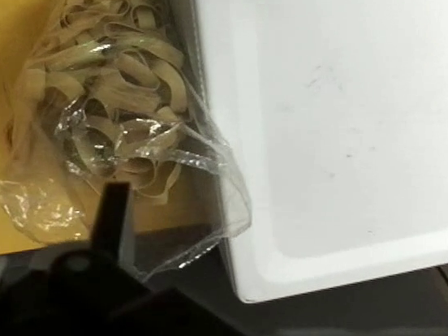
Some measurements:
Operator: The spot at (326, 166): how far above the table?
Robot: about 0.157 metres
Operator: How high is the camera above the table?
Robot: about 0.529 metres
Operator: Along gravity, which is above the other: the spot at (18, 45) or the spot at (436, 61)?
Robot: the spot at (436, 61)
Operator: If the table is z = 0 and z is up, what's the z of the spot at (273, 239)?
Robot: about 0.161 metres
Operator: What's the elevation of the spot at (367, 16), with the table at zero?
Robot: about 0.158 metres
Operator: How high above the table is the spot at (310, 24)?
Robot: about 0.159 metres
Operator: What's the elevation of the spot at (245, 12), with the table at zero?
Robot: about 0.163 metres
